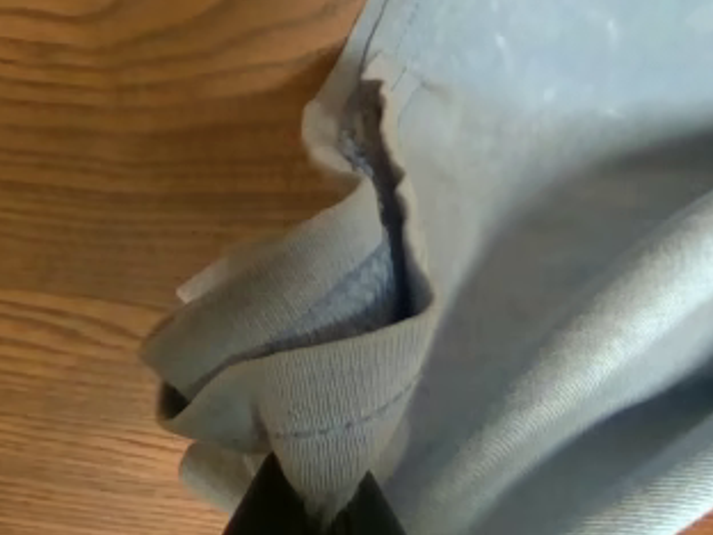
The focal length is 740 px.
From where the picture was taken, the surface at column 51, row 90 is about 24.1 centimetres away.
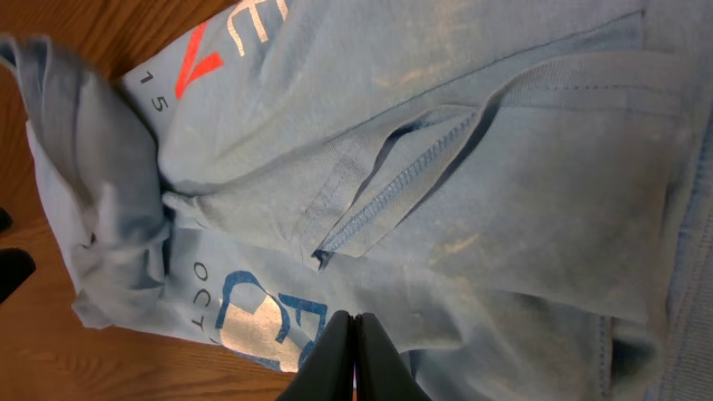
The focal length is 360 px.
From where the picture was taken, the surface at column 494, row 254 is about 13.6 centimetres away.
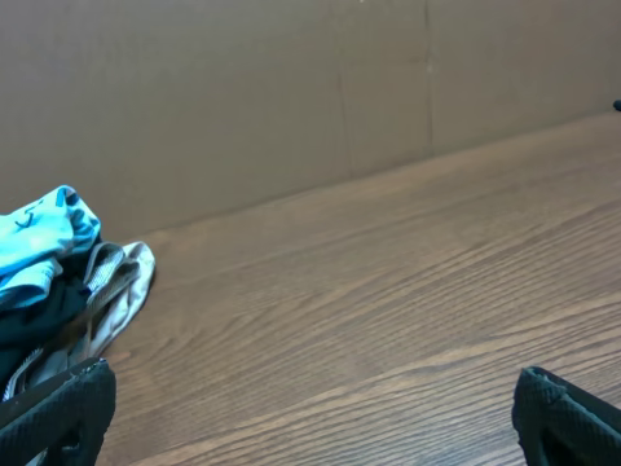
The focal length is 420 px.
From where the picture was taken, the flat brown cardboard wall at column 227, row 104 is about 56.3 centimetres away.
